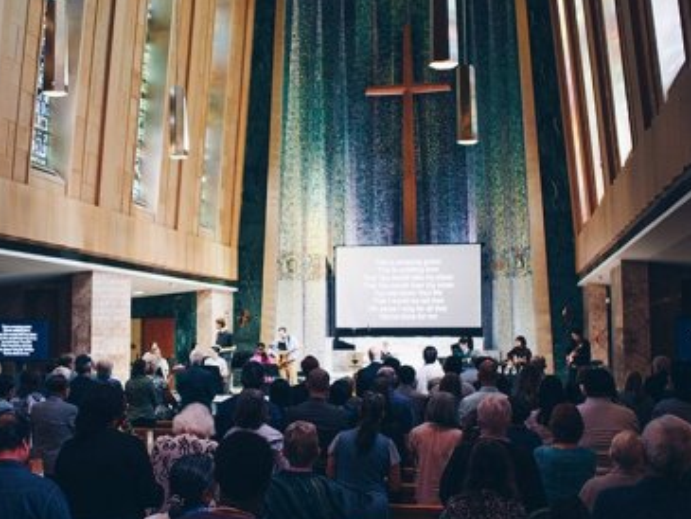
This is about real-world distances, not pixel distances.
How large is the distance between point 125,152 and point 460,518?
38.6 ft

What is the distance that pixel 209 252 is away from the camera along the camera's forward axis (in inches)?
708

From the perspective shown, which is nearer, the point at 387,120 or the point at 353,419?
the point at 353,419

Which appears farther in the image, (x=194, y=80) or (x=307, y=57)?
(x=307, y=57)

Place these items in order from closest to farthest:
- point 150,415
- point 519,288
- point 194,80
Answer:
point 150,415, point 194,80, point 519,288

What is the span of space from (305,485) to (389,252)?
14.7 metres

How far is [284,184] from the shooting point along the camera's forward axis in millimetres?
20445

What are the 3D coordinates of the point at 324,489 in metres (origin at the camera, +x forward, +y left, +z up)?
(3.34, 0.08, -0.83)

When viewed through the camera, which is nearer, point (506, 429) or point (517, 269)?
point (506, 429)

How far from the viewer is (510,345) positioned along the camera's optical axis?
1969 cm

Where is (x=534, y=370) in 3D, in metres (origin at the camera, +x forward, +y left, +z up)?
(7.20, -1.43, -0.85)

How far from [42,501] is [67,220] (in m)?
9.87

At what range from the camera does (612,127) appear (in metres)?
11.8

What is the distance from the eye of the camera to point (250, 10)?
19.1 meters

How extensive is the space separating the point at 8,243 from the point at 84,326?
286 centimetres

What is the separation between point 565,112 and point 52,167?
373 inches

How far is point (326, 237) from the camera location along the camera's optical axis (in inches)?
823

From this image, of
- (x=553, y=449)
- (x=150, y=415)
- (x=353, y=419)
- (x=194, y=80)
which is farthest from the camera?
(x=194, y=80)

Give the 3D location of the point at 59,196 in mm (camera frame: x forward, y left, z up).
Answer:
(12298, 3863, 861)

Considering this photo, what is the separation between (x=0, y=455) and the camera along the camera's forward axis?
3096 mm

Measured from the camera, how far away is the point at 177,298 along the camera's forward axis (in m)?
19.4

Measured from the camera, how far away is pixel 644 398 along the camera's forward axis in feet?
23.8

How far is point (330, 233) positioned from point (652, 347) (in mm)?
8807
